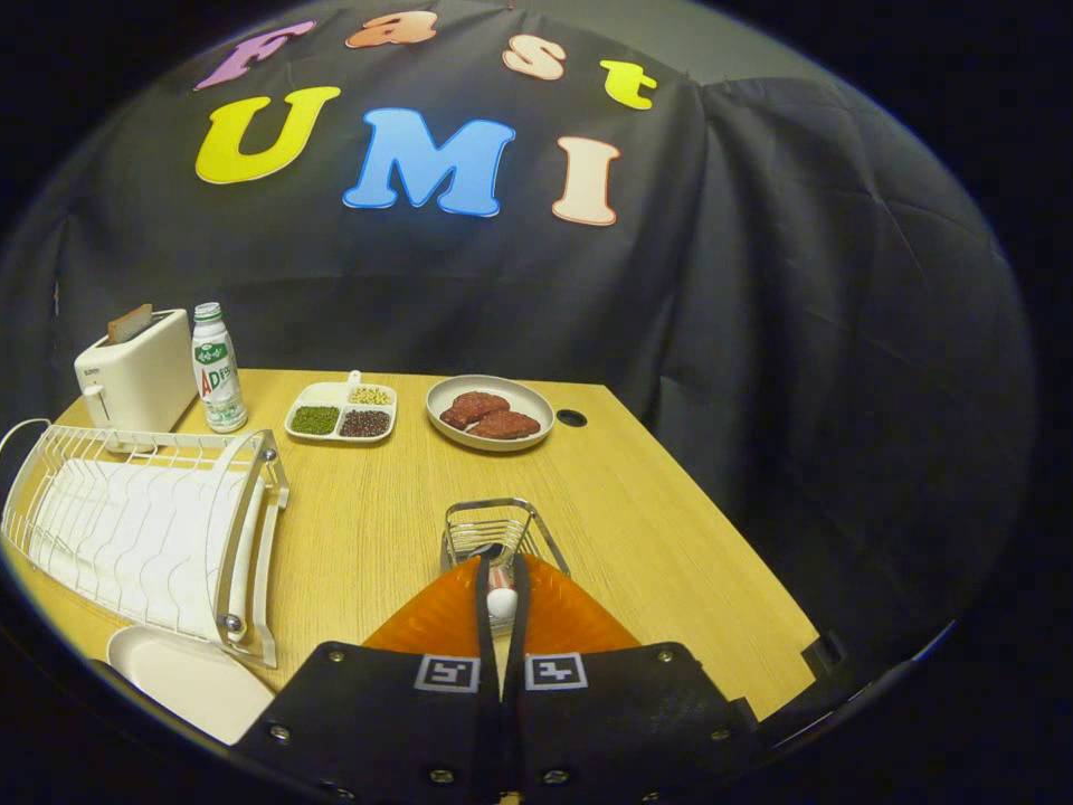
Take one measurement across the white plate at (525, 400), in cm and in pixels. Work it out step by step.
Real size ≈ 20.5 cm
Opposite edges: (426, 400), (551, 425)
Size in pixels = √((551 − 426)² + (425 − 400)²) = 127 px
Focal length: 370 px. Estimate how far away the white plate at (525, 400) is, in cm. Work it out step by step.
Distance = focal length × real size ÷ size in pixels = 370 × 20.5 ÷ 127 = 59.7 cm
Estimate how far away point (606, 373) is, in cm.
96.3
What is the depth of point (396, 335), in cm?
78.7
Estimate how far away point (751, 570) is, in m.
0.322
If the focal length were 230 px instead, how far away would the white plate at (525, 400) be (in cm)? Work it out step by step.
Distance = focal length × real size ÷ size in pixels = 230 × 20.5 ÷ 127 = 37.1 cm
